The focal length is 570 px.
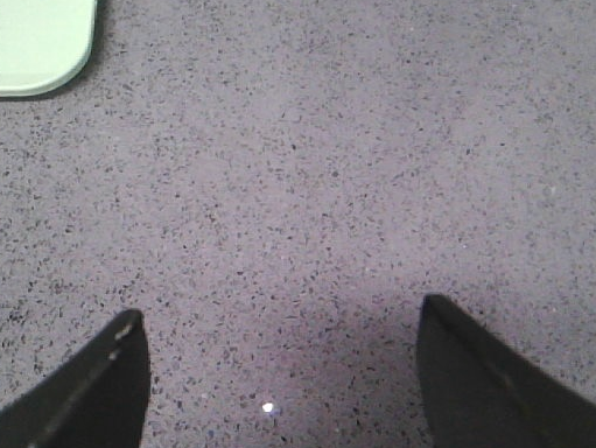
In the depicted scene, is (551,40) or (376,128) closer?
(376,128)

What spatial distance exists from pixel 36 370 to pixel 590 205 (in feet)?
0.916

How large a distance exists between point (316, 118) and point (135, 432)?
0.235 metres

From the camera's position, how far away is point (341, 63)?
329mm

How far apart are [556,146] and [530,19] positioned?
88mm

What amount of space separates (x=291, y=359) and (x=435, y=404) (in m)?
0.161

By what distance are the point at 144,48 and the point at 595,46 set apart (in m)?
0.265

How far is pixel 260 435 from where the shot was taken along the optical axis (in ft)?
0.824

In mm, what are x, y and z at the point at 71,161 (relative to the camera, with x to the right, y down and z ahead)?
(-118, -33, 296)

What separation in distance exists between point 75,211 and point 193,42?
120mm

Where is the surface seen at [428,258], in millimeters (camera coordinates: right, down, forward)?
(64, 17, 286)

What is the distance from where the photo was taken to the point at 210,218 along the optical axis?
0.288 meters

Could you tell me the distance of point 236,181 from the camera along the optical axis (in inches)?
11.68

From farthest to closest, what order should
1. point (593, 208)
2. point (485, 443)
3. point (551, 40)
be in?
1. point (551, 40)
2. point (593, 208)
3. point (485, 443)

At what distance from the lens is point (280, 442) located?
25.1cm

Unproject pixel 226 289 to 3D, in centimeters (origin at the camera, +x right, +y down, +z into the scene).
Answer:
(-3.4, 3.1, 27.4)

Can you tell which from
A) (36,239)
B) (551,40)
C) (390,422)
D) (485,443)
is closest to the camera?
(485,443)

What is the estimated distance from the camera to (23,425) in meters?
0.075

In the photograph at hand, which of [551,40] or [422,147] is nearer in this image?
[422,147]

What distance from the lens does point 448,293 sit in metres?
0.280

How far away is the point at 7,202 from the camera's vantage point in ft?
0.937

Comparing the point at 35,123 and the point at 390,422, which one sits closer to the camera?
the point at 390,422

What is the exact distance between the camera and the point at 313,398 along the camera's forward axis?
0.847 ft
